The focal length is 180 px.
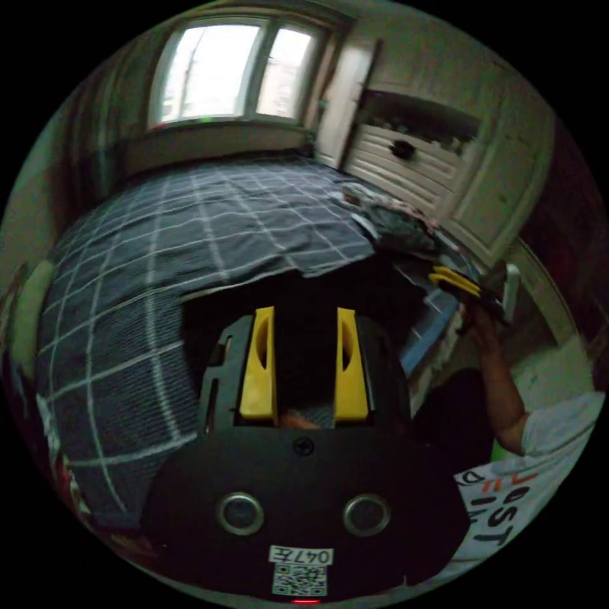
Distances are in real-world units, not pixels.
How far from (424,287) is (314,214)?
86.4 cm

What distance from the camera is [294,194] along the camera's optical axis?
135.0cm

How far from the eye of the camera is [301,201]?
1.26m

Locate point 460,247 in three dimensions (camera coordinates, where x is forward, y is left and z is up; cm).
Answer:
(136.3, -159.4, 64.7)

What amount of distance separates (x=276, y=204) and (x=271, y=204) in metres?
0.04

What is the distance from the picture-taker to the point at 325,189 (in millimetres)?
1576

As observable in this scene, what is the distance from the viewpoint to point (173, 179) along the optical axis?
129.0 centimetres

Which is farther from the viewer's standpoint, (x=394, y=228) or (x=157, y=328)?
(x=394, y=228)

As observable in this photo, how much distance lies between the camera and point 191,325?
0.49 metres

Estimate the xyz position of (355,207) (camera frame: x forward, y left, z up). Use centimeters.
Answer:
(132.1, -41.3, 85.1)

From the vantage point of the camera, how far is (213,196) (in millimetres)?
1089

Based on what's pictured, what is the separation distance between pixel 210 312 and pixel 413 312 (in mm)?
852

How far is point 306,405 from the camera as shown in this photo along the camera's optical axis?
1.421ft

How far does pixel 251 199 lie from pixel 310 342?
3.905ft

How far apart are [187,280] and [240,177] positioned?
59.54 inches

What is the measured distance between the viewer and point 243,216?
97.2cm

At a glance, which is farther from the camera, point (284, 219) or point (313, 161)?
point (313, 161)

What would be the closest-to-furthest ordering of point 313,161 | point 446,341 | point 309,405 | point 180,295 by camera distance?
point 309,405 → point 180,295 → point 446,341 → point 313,161

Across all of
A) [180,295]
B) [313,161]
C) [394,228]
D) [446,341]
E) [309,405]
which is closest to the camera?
[309,405]

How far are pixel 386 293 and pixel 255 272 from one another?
59.1cm

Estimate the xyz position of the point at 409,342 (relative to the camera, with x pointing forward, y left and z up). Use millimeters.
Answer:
(646, -417, -132)

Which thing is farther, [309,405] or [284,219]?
[284,219]

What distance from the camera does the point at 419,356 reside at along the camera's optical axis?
609 millimetres
